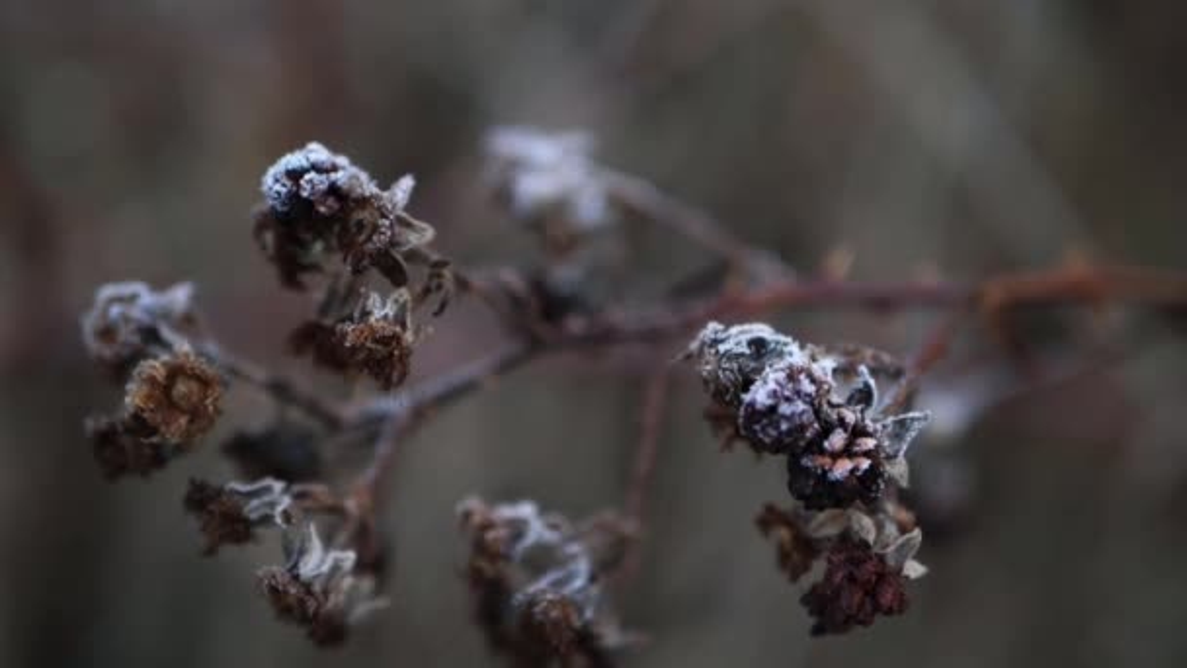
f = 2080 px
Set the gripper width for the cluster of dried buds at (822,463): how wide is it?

1.9cm

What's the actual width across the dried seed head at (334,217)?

1.6cm

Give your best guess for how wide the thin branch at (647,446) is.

0.2cm

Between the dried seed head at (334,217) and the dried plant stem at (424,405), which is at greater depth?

the dried plant stem

